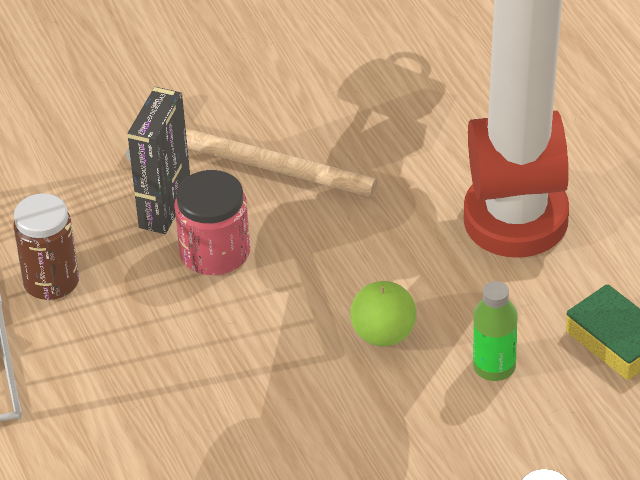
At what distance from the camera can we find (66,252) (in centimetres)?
323.3

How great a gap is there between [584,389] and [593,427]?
0.059 meters

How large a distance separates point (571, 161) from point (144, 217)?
55.1 centimetres

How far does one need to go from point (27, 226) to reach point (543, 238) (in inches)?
24.86

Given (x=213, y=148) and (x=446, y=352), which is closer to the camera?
(x=446, y=352)

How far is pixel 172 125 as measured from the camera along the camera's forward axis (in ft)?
10.767

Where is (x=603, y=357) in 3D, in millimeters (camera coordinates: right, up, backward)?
(337, -140, -3173)

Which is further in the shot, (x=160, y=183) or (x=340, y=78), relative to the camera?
(x=340, y=78)

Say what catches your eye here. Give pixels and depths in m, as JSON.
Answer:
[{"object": "bottle", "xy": [495, 333], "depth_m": 3.105}, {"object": "sponge", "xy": [608, 329], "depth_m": 3.167}]

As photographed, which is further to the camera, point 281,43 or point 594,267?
point 281,43

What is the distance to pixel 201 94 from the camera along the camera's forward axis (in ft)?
11.577

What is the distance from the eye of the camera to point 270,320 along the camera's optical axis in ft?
10.647

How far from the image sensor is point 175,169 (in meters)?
3.331

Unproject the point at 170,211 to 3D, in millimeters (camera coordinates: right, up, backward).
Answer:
(-188, 36, -3349)

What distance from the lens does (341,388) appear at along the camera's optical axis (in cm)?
316.6

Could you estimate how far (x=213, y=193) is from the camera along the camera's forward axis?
324.9cm

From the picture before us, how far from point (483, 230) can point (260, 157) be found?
1.037 feet

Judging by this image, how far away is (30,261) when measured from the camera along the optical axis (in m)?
3.230
